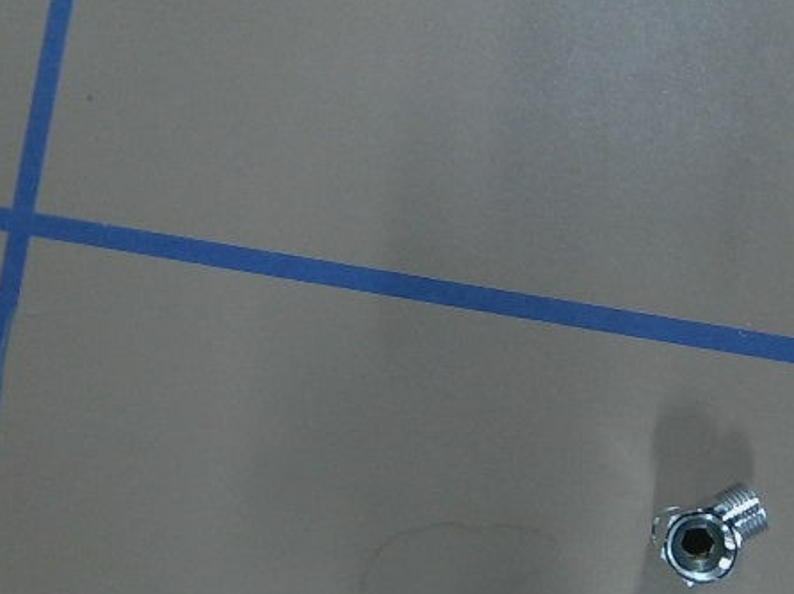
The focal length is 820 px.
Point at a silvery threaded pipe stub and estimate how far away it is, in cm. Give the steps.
Location: (698, 539)
Opposite edges: (702, 503), (726, 574)
Span in the image = √((726 − 702)² + (574 − 503)²) = 75 px
Physical span ≈ 2.5 cm
Depth = focal length × physical span / span in the image = 820 × 2.5 / 75 = 27.3 cm
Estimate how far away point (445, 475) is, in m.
0.336
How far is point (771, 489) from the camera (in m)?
0.327
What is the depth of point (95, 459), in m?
0.347
